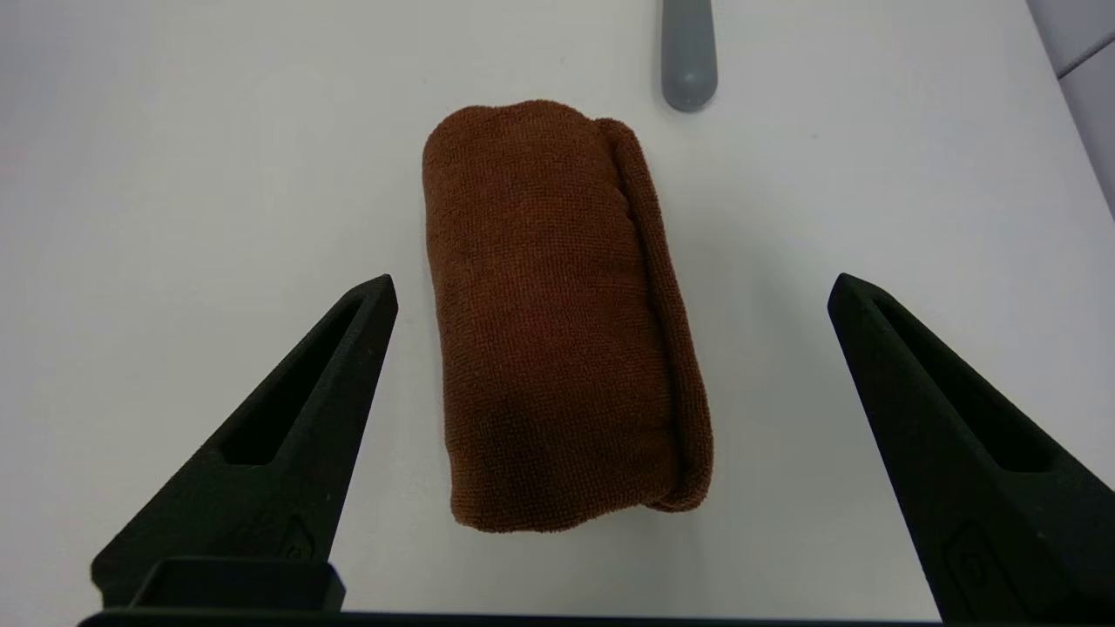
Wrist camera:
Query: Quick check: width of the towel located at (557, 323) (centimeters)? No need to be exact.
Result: 7
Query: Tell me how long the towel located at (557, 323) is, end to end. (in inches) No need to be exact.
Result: 5
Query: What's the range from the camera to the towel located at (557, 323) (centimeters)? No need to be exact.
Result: 16
